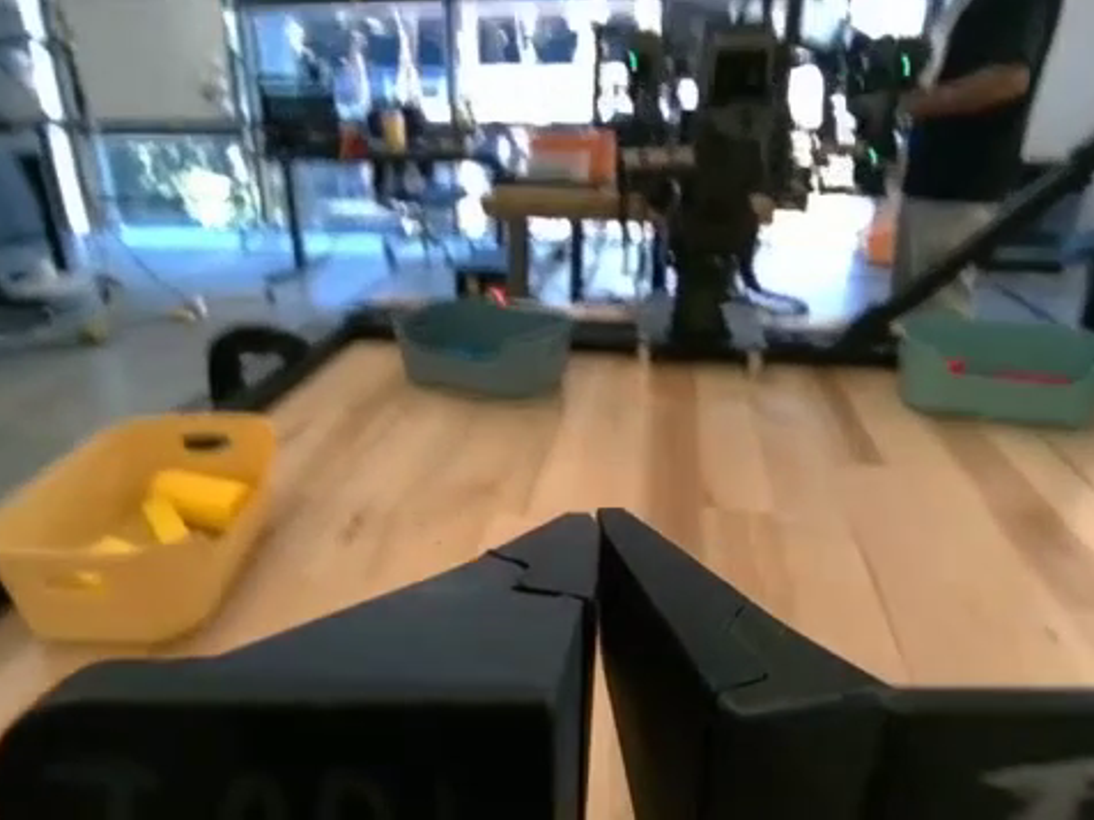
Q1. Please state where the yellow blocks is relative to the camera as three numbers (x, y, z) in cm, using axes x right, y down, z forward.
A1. (-20.1, 5.3, 43.8)

